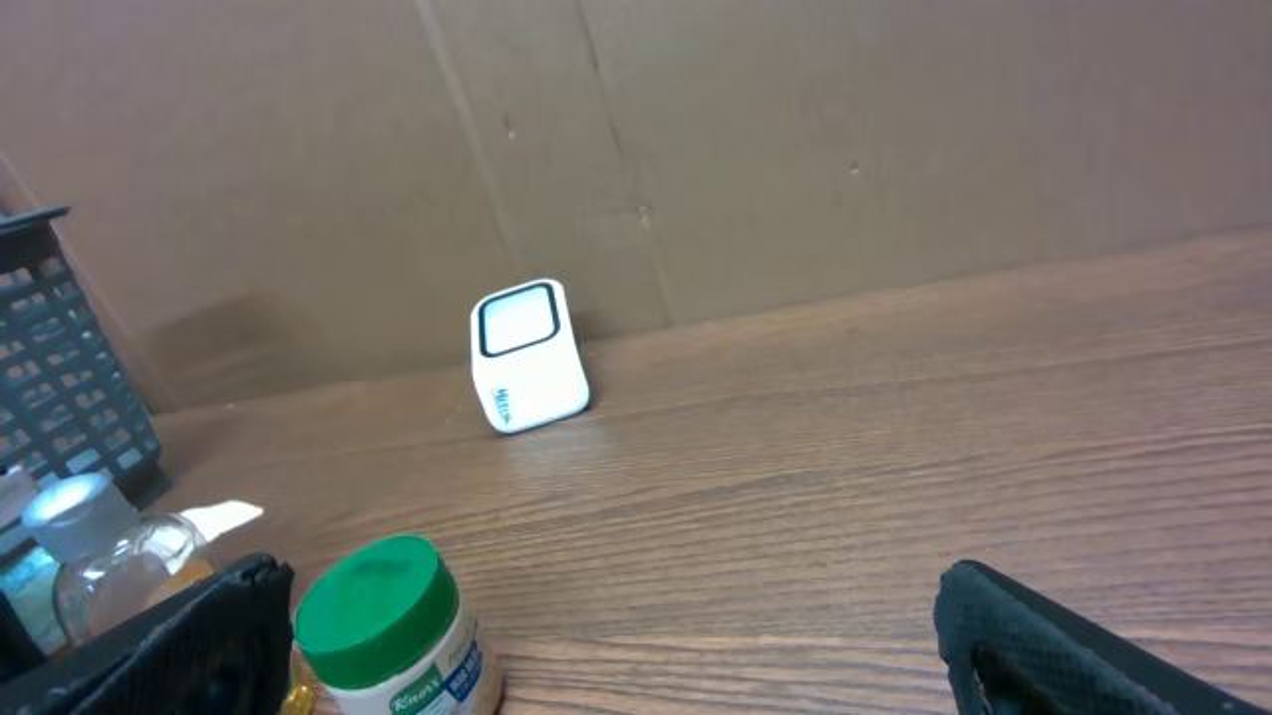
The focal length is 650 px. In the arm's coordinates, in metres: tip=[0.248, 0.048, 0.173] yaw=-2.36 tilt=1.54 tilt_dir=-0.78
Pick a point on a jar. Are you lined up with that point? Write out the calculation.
Jar: at (400, 656)
Where the gripper would land if lowered straight down: below the picture
Error right in the picture ≈ -0.131 m
Error up in the picture ≈ 0.107 m
Picture right, in the arm's axes = (cos(yaw), sin(yaw)) = (cos(-2.36), sin(-2.36)) = (-0.710, -0.704)
Picture up, in the arm's axes = (-sin(yaw), cos(yaw)) = (0.704, -0.710)
Move = error right × picture right + error up × picture up = -0.131 × (-0.710, -0.704) + 0.107 × (0.704, -0.710) = (0.168, 0.016) m
Target = tip + move = (0.248, 0.048) + (0.168, 0.016) = (0.416, 0.064) m
Length of the move = √(0.168² + 0.016²) = 0.169 m
Lined up (within 0.02 m)? 0.169 ≥ 0.02, so no
